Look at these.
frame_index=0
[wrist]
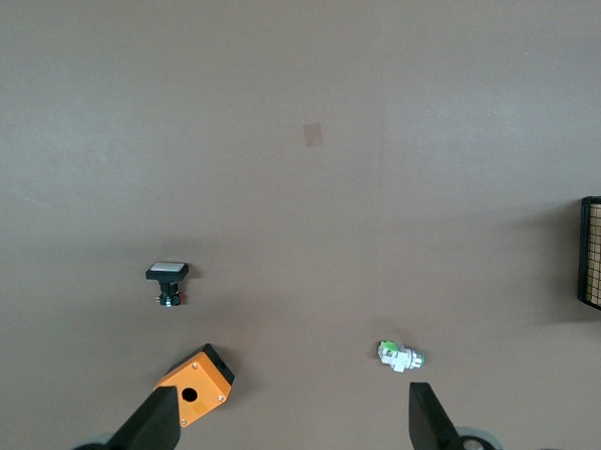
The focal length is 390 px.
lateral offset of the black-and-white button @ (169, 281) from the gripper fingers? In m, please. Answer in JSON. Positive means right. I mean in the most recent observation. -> {"right_m": -0.199}
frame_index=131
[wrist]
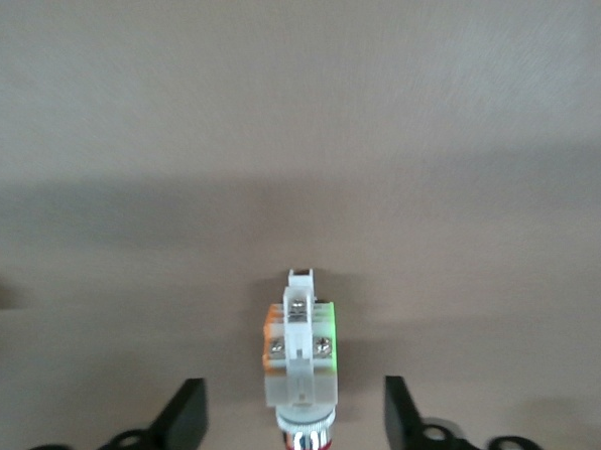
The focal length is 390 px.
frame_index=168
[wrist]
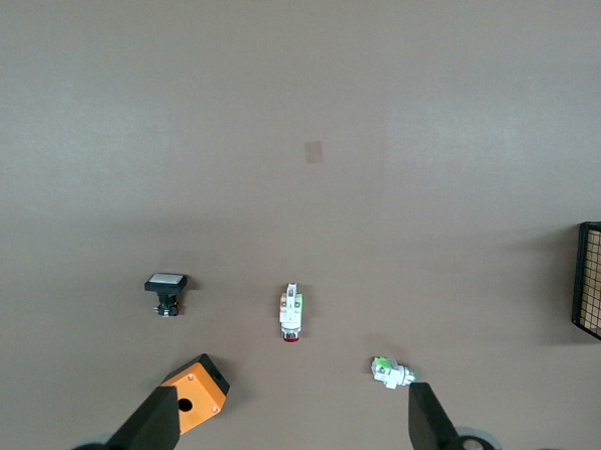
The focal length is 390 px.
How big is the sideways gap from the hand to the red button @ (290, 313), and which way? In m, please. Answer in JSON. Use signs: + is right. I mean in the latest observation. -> {"right_m": -0.032}
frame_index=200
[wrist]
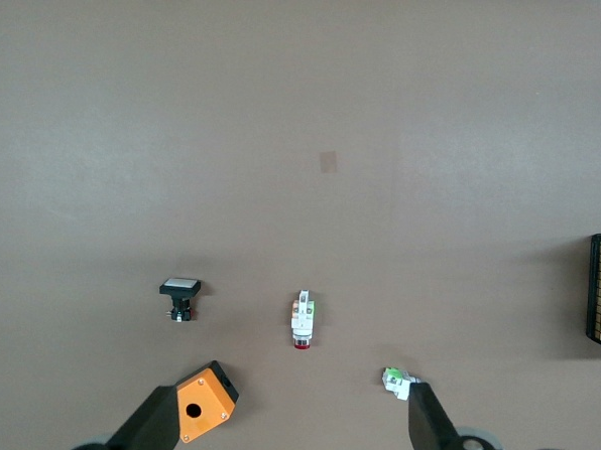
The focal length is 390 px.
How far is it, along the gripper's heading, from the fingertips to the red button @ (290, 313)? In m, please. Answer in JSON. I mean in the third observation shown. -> {"estimate_m": 0.379}
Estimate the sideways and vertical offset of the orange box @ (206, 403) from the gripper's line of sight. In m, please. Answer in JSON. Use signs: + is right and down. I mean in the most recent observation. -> {"right_m": -0.148, "down_m": 0.186}
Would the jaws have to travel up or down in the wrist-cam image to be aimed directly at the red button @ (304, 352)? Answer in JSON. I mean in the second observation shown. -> {"estimate": "up"}
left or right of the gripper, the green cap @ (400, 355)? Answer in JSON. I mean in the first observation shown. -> {"estimate": "right"}
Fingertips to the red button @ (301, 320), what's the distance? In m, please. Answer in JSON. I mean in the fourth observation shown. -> {"estimate_m": 0.387}
